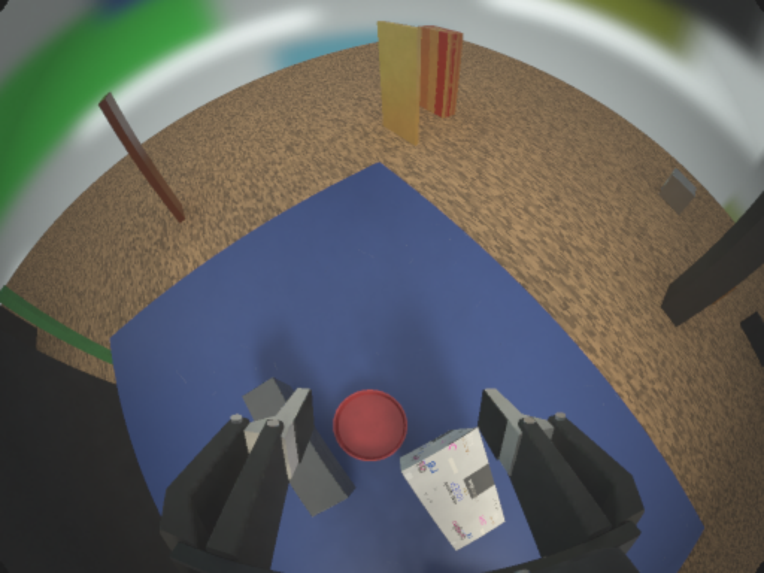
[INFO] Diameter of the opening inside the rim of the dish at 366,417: 8 cm
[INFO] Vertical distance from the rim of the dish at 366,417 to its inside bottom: 1 cm
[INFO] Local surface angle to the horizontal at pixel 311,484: 0 degrees
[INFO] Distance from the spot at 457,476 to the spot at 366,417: 14 cm
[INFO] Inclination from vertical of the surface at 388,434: 90 degrees
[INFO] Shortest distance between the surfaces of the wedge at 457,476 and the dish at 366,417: 1 cm
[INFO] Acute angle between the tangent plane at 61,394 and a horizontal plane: 90 degrees
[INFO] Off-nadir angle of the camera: 29 degrees
